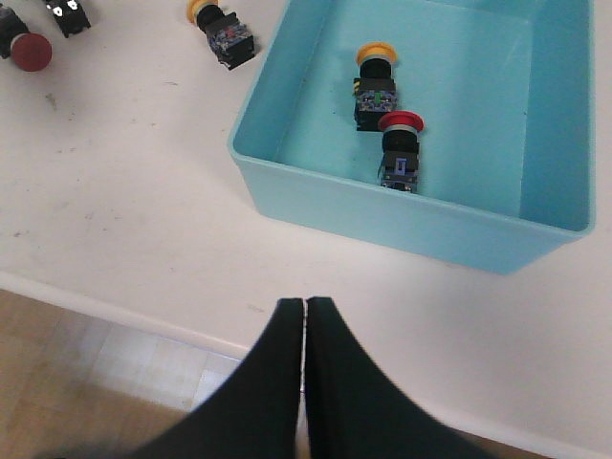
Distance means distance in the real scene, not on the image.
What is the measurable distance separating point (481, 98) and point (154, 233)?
1.080 ft

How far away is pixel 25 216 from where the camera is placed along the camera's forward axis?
404 mm

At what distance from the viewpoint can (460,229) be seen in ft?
1.061

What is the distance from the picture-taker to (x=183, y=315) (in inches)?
14.63

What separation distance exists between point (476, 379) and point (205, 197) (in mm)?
264

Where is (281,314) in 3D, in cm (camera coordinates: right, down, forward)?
(-0.5, 2.1, 10.3)

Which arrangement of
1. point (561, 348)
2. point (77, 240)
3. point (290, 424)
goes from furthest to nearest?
point (77, 240), point (561, 348), point (290, 424)

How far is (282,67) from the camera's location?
15.56 inches

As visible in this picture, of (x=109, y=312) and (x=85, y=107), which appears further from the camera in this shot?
(x=85, y=107)

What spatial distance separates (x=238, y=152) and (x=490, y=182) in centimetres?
22.7

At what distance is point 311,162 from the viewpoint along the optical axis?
0.427 meters

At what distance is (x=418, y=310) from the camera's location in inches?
14.82

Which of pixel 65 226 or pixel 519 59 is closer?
pixel 65 226

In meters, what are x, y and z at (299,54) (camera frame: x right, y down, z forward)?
(-0.003, -0.152, 0.439)

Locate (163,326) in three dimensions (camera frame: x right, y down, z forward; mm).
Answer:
(-108, 84, 368)

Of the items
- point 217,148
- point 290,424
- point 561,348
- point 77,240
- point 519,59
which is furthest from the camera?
point 519,59

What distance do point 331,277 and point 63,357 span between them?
0.875 meters

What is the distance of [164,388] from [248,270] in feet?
2.404

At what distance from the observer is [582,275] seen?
0.389m

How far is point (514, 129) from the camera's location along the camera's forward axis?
1.446 feet

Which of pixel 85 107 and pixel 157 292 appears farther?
pixel 85 107

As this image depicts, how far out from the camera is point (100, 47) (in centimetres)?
48.3

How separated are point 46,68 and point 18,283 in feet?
0.728
